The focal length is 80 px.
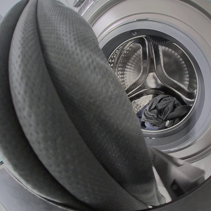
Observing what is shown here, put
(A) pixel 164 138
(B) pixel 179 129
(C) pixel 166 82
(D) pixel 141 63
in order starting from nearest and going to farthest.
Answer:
1. (B) pixel 179 129
2. (A) pixel 164 138
3. (C) pixel 166 82
4. (D) pixel 141 63

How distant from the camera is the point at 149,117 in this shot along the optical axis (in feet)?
0.997

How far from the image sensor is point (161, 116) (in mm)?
267

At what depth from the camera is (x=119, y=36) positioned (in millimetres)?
131

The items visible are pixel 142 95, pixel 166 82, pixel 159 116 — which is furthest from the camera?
pixel 142 95

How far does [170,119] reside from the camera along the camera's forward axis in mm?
218

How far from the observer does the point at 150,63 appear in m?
0.325

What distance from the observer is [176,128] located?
0.170m

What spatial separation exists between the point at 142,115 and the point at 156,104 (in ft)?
0.284

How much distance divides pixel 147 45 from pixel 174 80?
223 mm

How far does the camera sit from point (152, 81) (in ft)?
1.160

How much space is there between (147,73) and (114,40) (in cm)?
28.3

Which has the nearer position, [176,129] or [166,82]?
[176,129]

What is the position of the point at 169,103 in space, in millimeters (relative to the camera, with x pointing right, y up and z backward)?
(227, 8, -225)

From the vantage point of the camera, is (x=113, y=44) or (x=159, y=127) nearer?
(x=113, y=44)

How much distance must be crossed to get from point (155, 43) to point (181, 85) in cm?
25.0

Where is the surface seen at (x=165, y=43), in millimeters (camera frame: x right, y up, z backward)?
(285, 307, -255)

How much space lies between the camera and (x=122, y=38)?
14.0 centimetres

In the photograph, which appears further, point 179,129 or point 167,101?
point 167,101

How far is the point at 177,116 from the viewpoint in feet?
0.650

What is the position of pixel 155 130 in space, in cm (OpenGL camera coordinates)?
(17.8, -8.8, -24.0)

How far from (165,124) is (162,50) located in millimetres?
343

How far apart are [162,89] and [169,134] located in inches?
9.82
